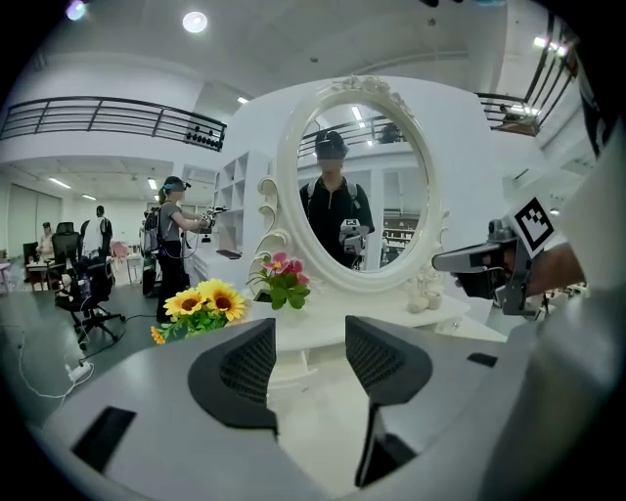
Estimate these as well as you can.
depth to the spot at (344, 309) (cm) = 38.1
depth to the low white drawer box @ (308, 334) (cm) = 27.9
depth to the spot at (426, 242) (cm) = 42.3
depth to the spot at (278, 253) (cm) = 29.9
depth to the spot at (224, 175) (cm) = 169.3
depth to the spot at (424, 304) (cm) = 35.7
